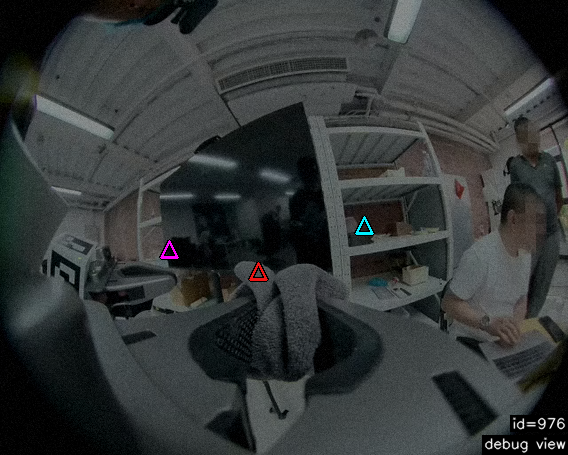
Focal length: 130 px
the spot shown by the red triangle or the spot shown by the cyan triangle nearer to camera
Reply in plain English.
From the camera's viewpoint, the closer of the spot shown by the red triangle and the spot shown by the cyan triangle is the spot shown by the red triangle.
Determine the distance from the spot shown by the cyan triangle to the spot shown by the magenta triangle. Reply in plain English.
The real-world distance between the spot shown by the cyan triangle and the spot shown by the magenta triangle is approximately 192.8 centimetres.
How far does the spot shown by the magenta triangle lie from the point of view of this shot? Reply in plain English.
The spot shown by the magenta triangle is at a depth of 87.7 centimetres.
